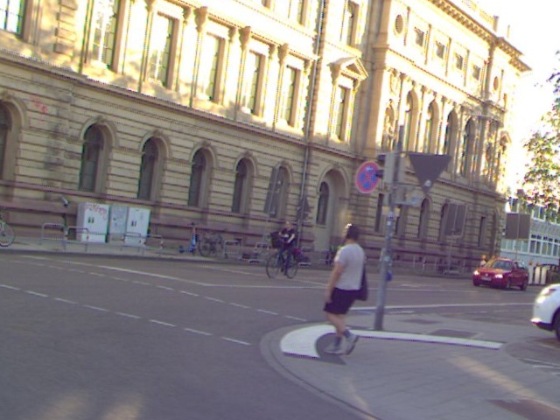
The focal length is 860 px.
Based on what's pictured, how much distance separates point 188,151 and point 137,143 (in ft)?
9.78

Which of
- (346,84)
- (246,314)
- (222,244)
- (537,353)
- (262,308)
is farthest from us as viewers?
(346,84)

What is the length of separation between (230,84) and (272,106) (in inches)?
131

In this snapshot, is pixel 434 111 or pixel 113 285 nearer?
pixel 113 285

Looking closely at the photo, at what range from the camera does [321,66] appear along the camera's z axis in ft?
148

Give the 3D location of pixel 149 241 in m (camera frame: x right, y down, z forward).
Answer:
(-5.18, 1.25, 36.21)

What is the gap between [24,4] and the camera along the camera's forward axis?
1220 inches

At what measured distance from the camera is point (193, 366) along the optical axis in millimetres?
9950

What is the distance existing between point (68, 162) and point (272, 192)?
8180mm

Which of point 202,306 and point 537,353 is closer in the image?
point 537,353

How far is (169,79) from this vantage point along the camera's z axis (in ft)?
122

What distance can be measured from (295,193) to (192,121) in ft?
27.8

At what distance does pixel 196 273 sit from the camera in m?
26.4

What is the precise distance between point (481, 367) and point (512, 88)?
59.0 m

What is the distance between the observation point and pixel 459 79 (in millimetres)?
58038

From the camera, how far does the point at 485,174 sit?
6229 centimetres

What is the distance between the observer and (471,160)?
2397 inches

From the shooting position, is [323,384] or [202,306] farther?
[202,306]

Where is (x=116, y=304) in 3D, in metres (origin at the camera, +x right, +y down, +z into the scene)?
(-2.73, 1.57, 15.21)

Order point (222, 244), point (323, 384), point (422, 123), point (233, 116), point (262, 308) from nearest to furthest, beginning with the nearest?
point (323, 384)
point (262, 308)
point (222, 244)
point (233, 116)
point (422, 123)

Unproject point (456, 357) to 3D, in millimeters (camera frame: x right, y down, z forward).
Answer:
(2604, 2084, 12428)

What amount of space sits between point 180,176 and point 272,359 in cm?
2678

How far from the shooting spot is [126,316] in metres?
13.8
